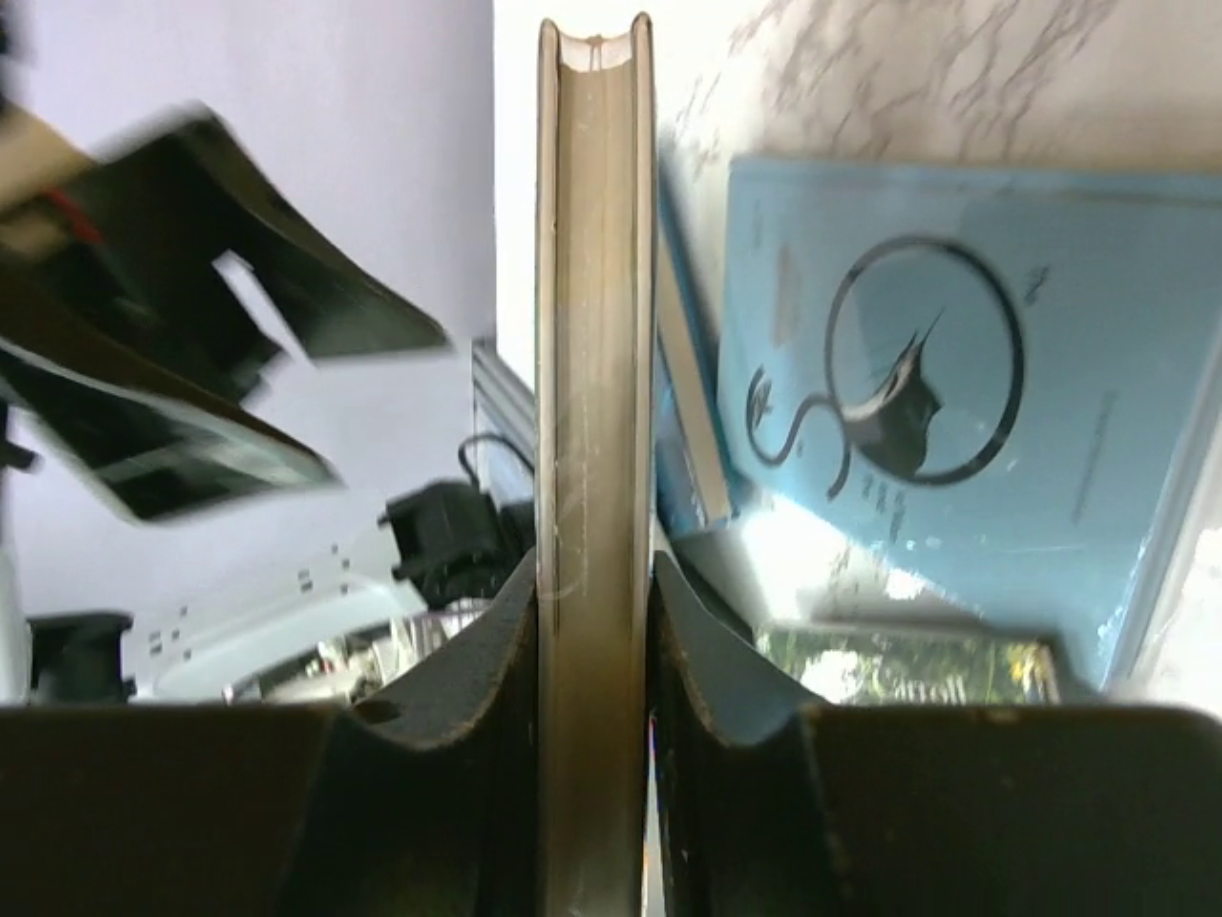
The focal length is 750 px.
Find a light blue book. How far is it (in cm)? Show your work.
Pixel: (969, 354)
Edge pixels: (961, 603), (978, 169)
Span in pixels = √((978 − 961)² + (603 − 169)²) = 434 px
Real span ≈ 14.7 cm
Depth = focal length × real span ÷ span in pixels = 750 × 14.7 ÷ 434 = 25.4 cm
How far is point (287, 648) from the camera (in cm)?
50.3
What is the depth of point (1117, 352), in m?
0.204
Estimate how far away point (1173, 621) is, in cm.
21.5
